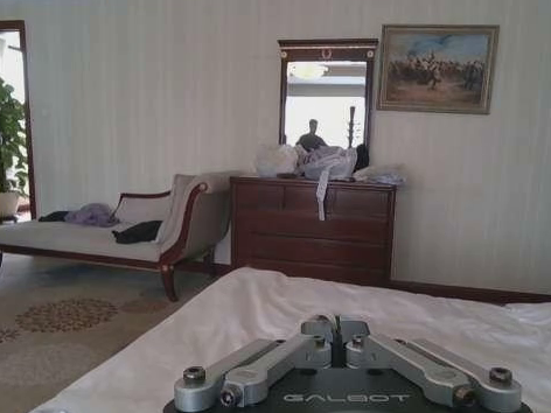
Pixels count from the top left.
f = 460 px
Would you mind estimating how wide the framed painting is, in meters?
0.80 meters
